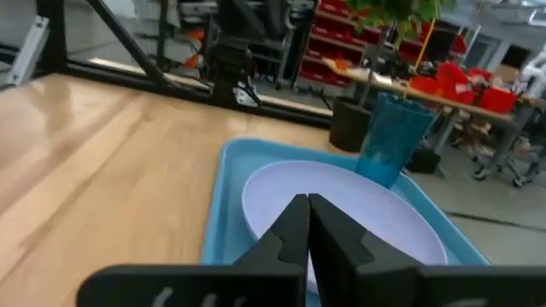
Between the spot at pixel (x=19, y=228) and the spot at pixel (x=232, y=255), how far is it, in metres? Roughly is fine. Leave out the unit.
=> 0.19
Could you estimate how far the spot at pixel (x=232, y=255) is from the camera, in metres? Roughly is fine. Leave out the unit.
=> 0.29
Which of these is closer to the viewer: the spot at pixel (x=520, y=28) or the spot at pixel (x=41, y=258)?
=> spot at pixel (x=41, y=258)
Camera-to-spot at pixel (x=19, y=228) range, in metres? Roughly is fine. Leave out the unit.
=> 0.26
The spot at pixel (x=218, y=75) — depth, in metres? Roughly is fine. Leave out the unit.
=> 0.66
